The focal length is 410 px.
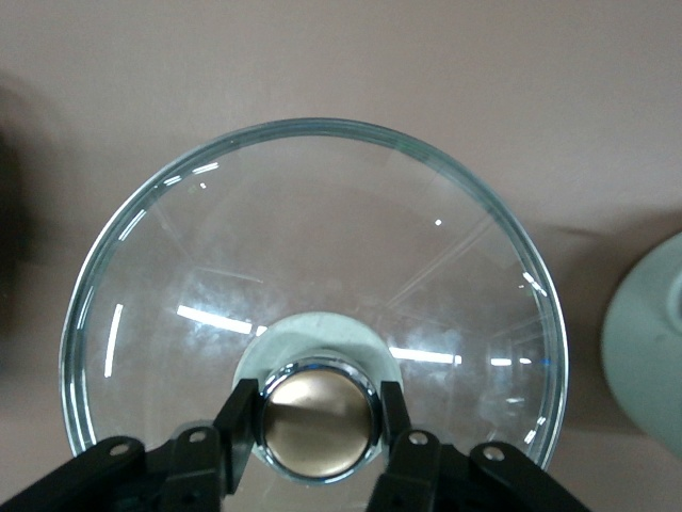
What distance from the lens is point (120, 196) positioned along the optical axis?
0.449 metres

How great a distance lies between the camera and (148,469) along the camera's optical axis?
0.352ft

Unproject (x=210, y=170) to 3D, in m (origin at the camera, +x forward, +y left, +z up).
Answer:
(0.224, 0.073, 0.049)

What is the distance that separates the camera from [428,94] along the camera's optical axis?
40.6 centimetres

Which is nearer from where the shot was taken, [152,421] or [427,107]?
[152,421]

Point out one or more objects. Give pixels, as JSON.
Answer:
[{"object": "lid", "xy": [321, 245]}]

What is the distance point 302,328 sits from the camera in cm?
16.1

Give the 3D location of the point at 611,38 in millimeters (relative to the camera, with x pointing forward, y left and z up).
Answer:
(385, -251, 208)

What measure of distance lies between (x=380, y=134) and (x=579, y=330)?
1.149 feet

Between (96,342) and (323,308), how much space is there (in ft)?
0.408

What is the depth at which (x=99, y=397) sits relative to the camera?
0.208 meters

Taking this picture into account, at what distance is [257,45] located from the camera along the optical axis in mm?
408

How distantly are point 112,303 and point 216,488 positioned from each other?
15.8 centimetres

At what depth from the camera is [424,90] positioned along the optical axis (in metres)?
0.405

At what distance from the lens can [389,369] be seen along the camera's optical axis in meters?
0.162

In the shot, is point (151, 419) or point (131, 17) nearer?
point (151, 419)

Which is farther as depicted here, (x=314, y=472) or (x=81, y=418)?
(x=81, y=418)

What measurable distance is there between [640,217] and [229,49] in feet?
1.467
